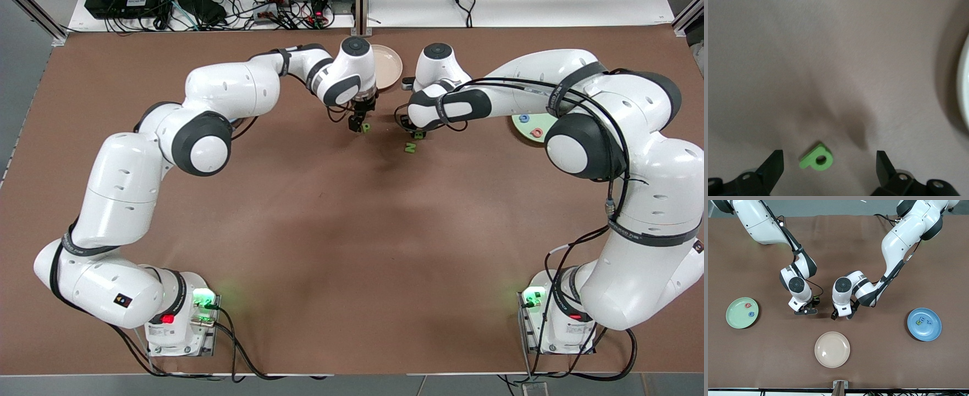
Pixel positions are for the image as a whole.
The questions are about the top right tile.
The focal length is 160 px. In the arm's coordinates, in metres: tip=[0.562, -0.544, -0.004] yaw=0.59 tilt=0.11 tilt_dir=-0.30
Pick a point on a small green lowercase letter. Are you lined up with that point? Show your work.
Small green lowercase letter: pixel (816, 157)
Going straight down, the gripper lands at: (829, 159)
Error right in the image ≈ -0.014 m
Error up in the image ≈ 0.006 m
Image right, in the arm's axes = (cos(yaw), sin(yaw)) = (cos(0.59), sin(0.59)) = (0.831, 0.556)
Image up, in the arm's axes = (-sin(yaw), cos(yaw)) = (-0.556, 0.831)
Move = error right * image right + error up * image up = -0.014 * (0.831, 0.556) + 0.006 * (-0.556, 0.831) = (-0.015, -0.003) m
New position = tip + move = (0.562, -0.544) + (-0.015, -0.003) = (0.547, -0.547) m
Length of the move = sqrt((-0.015)^2 + (-0.003)^2) = 0.015 m
Lined up (within 0.02 m)? 0.015 < 0.02, so yes
